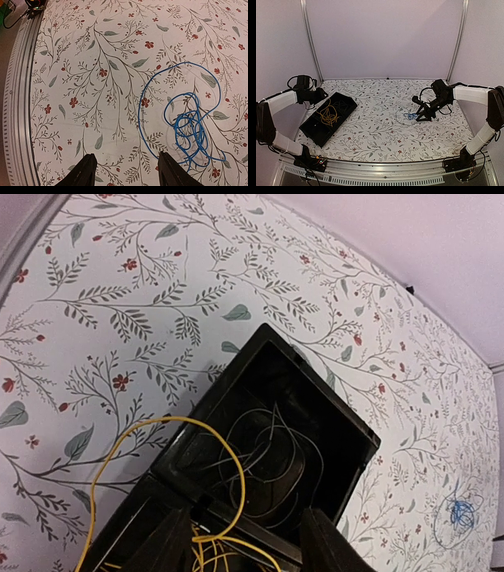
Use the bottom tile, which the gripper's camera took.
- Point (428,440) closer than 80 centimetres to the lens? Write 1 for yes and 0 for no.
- 1
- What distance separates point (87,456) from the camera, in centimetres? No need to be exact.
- 18 centimetres, roughly.
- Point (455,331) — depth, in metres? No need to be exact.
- Roughly 0.60 metres from the viewpoint.
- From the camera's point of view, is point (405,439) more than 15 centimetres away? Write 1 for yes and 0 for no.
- 1
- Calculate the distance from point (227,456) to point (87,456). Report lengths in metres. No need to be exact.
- It's about 0.11 metres.
